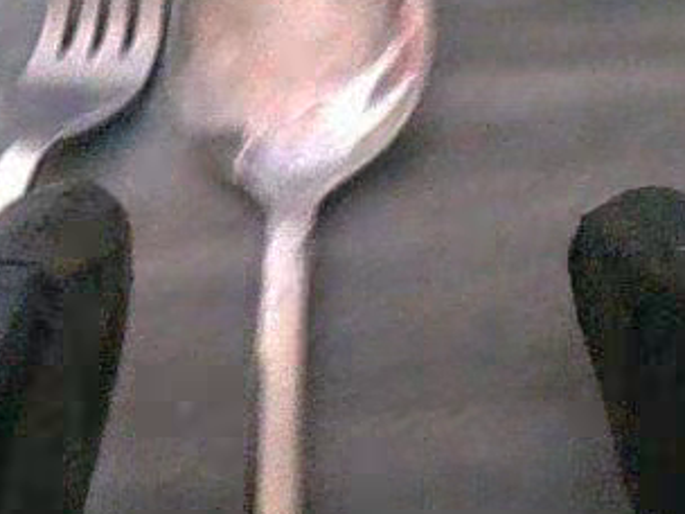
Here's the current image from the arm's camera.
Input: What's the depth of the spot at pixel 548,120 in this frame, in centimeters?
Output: 13
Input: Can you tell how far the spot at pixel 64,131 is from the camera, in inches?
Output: 5
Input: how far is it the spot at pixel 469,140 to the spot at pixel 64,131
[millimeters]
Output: 59
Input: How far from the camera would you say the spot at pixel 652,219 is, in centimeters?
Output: 10
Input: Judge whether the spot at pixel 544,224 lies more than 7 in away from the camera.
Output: no
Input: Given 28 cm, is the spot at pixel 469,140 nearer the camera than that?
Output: yes
